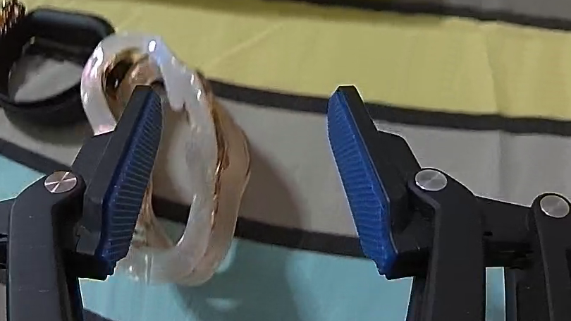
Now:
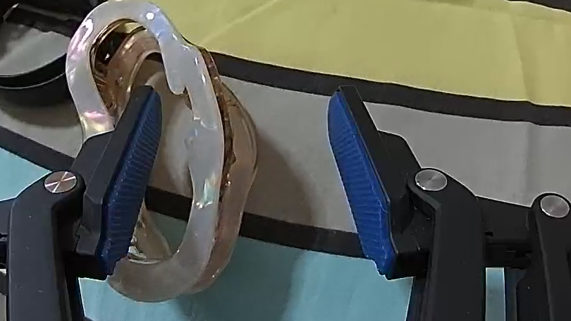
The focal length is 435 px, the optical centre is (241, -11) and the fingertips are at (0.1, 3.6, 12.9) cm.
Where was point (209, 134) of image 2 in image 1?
[204, 138]
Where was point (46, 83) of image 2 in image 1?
[62, 106]
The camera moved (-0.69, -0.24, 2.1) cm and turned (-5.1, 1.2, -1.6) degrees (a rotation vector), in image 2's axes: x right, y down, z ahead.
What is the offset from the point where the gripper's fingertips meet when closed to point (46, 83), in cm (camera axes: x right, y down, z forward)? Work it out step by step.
In image 1: (62, 106)
Lens distortion: too large to triangulate
Depth by eye ≈ 14.0 cm
Right of the camera ≈ -6.9 cm
Down from the camera ≈ 3.3 cm
From the fingertips = (right, down, depth) - fingertips = (-6.9, 3.3, 14.0) - (0.1, 3.6, 12.9) = (-7.0, -0.3, 1.1) cm
Between the fingers? no
